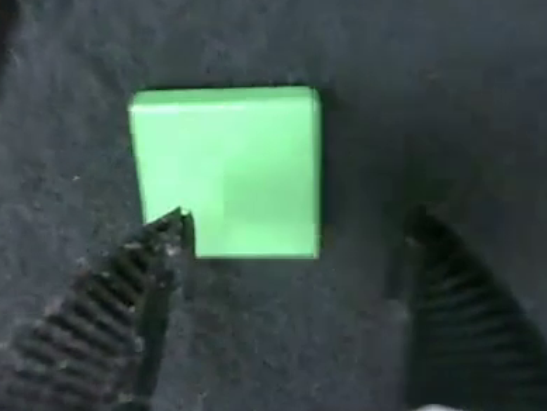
In terms of depth, which comes first from the camera: the point at 263,75 or the point at 362,254? Answer: point at 263,75
From the camera's viewpoint, is the point at 63,140 closer in than the point at 491,328? (Y/N) Answer: N
From where this photo was taken, how far away is the point at 283,83? Answer in centimetres. Answer: 12.9
Does the point at 85,244 sit beyond the 7.3 centimetres mark from the camera? (Y/N) Answer: Y
The point at 283,83 from the point at 332,265, distance? Answer in centimetres. Answer: 4.8
I want to know how far the point at 332,265 is from the camera. Answer in centimetres. Answer: 15.5
